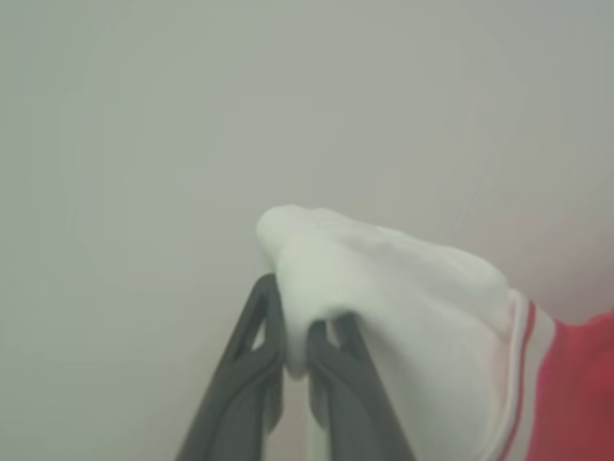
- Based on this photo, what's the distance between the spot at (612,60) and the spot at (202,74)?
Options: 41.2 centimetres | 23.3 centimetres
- 23.3 centimetres
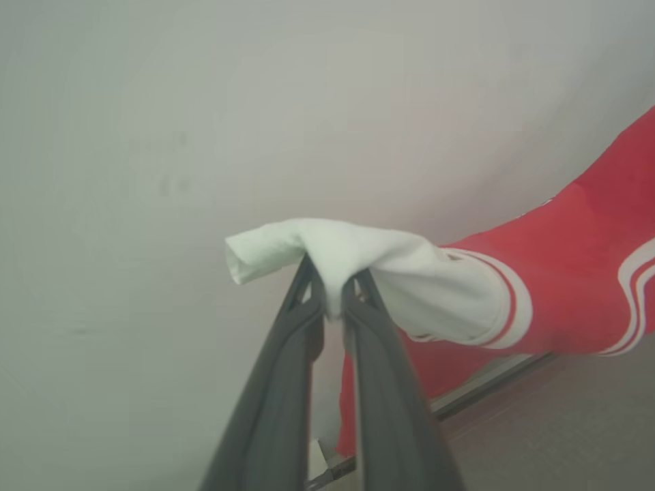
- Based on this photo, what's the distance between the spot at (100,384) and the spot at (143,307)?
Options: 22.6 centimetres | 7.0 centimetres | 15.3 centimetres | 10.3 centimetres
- 10.3 centimetres
